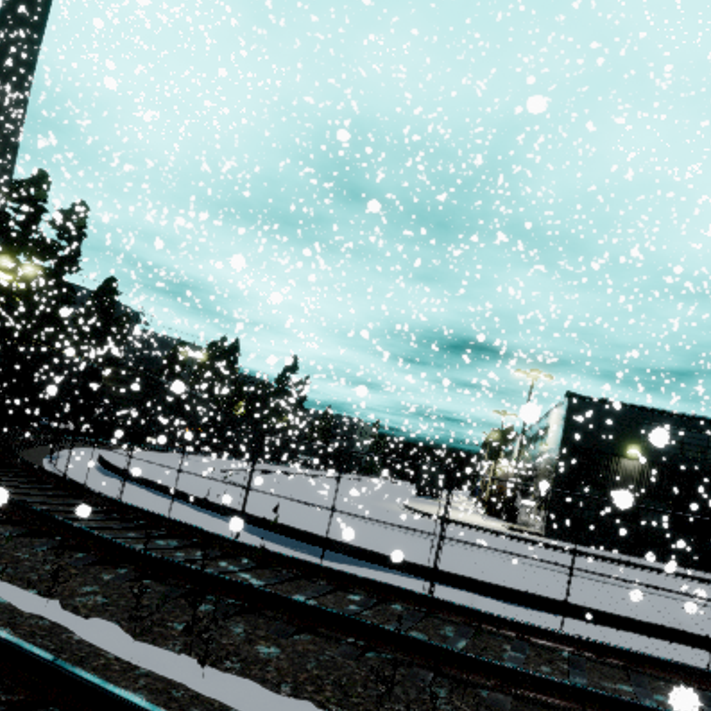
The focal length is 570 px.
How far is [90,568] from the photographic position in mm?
6476

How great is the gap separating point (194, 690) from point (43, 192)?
4312 centimetres

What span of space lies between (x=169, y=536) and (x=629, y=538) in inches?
1048

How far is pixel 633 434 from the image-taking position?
96.2ft

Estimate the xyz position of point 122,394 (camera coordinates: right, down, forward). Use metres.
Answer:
(-15.05, 3.00, 38.92)

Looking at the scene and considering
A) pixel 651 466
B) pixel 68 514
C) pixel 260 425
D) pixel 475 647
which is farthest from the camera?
pixel 260 425

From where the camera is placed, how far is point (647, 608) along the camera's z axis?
11.0 meters

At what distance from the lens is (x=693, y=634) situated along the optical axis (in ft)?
29.9

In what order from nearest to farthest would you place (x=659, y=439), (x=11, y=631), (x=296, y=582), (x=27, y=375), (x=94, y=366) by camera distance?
(x=659, y=439) < (x=11, y=631) < (x=296, y=582) < (x=27, y=375) < (x=94, y=366)

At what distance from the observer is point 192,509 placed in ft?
50.9

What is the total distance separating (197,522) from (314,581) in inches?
208

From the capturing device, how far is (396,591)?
733 centimetres

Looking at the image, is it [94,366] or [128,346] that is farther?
[128,346]

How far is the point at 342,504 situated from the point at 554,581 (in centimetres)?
1695

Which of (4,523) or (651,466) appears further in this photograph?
(651,466)

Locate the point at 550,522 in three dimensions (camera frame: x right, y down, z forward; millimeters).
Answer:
(10447, 9028, 28821)

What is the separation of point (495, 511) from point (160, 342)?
5163 centimetres

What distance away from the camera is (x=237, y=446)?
5668cm

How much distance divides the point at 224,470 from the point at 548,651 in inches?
1196

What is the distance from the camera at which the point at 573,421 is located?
97.9 feet

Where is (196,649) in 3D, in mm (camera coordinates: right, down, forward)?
(-1363, 2564, 4775)

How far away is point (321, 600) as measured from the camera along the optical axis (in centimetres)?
694

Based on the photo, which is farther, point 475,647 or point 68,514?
point 68,514
